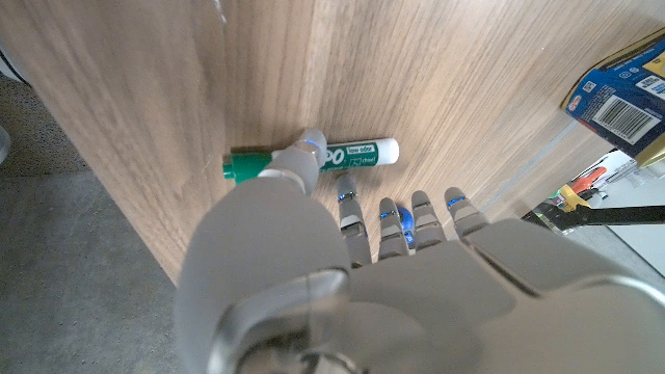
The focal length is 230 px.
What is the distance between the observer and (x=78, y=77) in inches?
3.52

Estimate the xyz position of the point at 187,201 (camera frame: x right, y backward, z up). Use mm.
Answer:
(-98, -154, -2)

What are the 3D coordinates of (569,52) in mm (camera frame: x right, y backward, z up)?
(193, -188, 109)

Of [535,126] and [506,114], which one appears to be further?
[535,126]

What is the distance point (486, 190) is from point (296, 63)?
35.0 centimetres

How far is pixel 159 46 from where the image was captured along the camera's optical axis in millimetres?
92

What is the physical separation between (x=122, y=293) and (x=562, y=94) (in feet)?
3.77

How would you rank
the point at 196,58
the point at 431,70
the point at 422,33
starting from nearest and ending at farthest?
the point at 196,58
the point at 422,33
the point at 431,70

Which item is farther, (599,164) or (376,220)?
(599,164)

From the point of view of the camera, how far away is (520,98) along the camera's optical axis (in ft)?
0.68

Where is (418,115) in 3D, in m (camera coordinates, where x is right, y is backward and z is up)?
(0.065, -0.176, 0.058)

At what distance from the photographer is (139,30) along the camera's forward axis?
3.40 inches

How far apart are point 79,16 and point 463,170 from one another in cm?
31.3

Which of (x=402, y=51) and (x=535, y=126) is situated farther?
(x=535, y=126)

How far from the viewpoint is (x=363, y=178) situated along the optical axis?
208mm

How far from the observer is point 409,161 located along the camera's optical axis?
8.54 inches

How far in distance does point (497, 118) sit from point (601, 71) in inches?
3.74

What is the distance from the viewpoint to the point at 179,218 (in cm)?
16.3

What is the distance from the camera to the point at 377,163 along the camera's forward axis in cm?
17.1

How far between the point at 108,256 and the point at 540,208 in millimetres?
1485

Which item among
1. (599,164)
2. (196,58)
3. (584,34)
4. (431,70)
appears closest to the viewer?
(196,58)

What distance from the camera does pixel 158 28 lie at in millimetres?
88

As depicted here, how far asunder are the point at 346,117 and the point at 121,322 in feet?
3.21
